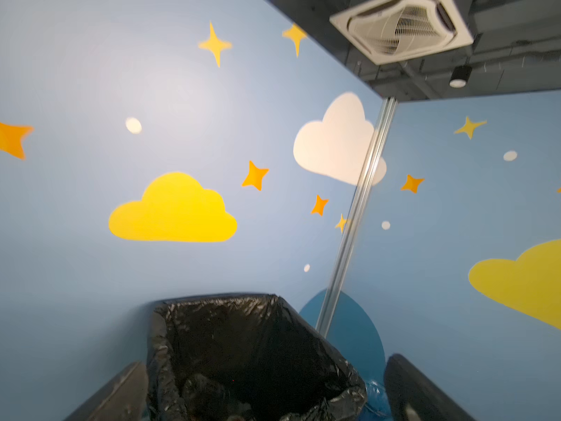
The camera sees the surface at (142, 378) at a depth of 79 millimeters.
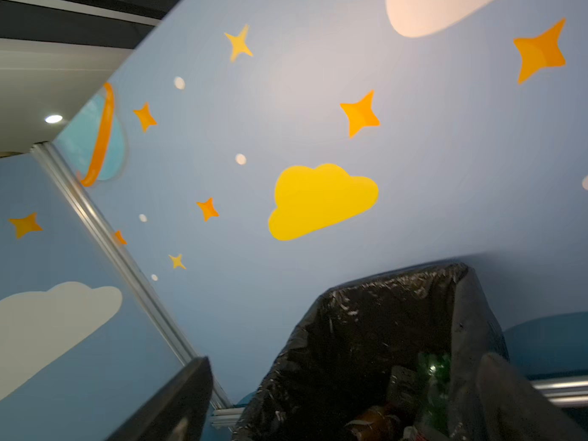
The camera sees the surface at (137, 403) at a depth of 839 millimeters.
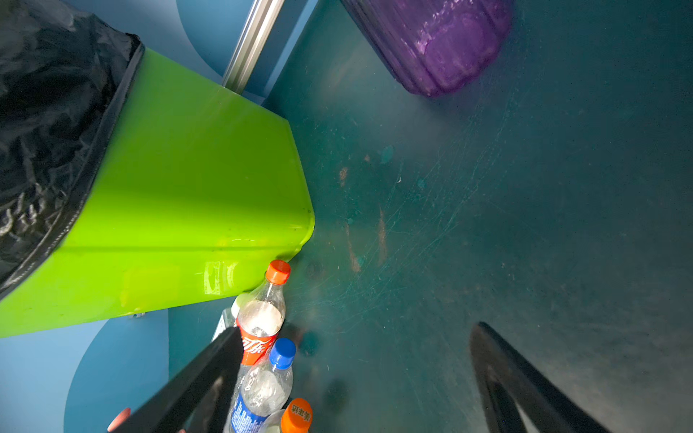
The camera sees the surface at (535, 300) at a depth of 163 millimeters.
